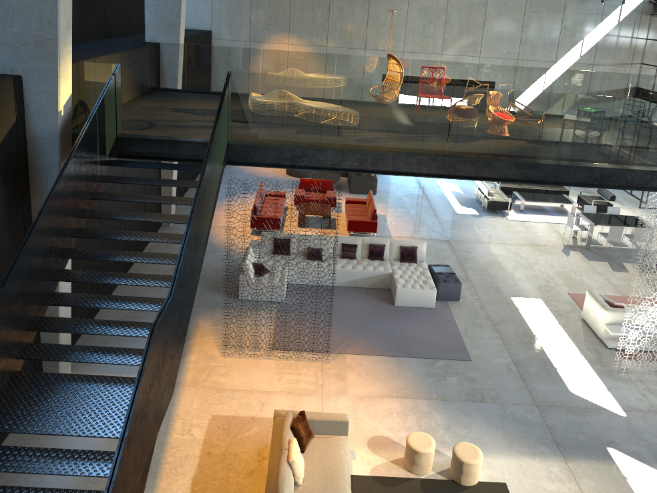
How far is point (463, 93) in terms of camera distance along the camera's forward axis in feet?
72.1

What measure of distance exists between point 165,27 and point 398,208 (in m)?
8.84

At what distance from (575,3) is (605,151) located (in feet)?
39.4

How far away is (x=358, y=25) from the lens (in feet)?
66.4

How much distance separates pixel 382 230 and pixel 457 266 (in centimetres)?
273

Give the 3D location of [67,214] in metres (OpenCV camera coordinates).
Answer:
(-3.35, -0.41, 7.51)

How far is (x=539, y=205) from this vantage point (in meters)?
19.7

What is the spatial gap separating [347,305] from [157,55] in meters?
19.8

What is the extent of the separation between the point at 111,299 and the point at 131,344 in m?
3.70

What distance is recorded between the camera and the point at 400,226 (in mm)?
17082

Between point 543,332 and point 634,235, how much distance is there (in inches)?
227

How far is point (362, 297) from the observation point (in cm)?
1292

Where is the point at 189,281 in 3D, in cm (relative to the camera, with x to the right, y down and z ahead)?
(-164, 40, 703)

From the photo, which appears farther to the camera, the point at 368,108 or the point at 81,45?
the point at 368,108

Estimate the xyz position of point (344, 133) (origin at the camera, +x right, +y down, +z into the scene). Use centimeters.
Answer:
(41, -292, 1493)

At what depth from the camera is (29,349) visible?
22.4 ft

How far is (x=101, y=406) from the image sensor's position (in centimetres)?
629

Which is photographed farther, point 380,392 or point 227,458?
point 380,392

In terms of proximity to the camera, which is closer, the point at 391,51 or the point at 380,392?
the point at 380,392

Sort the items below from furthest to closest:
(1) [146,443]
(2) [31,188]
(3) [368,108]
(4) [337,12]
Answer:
(4) [337,12] → (3) [368,108] → (2) [31,188] → (1) [146,443]

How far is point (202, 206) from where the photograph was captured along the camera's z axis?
24.4 ft

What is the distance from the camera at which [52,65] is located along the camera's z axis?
24.9 feet

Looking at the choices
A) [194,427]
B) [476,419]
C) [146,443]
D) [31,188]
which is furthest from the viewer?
[476,419]
